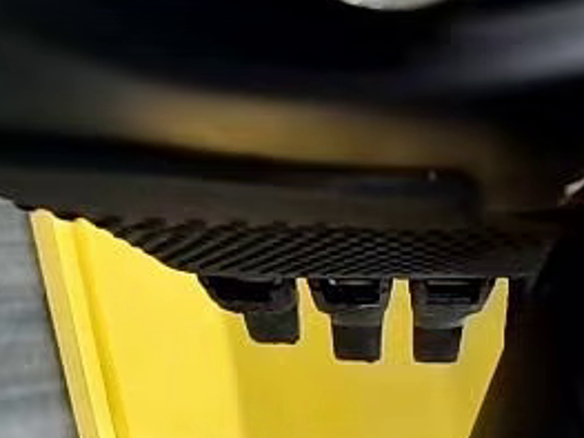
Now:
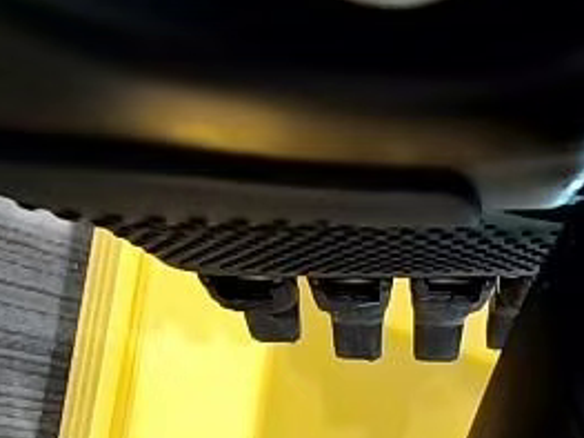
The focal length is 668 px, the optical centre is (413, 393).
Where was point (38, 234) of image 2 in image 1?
out of view
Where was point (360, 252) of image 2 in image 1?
on the gripper
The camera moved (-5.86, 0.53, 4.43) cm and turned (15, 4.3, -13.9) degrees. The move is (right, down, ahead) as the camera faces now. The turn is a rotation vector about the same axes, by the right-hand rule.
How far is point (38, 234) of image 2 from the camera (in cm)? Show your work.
Same point in image 1: out of view, so can't triangulate
Depth by eye: about 53.3 cm
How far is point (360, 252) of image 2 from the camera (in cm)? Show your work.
Same point in image 1: it moves with the camera, so can't triangulate
Depth by eye: about 10.6 cm
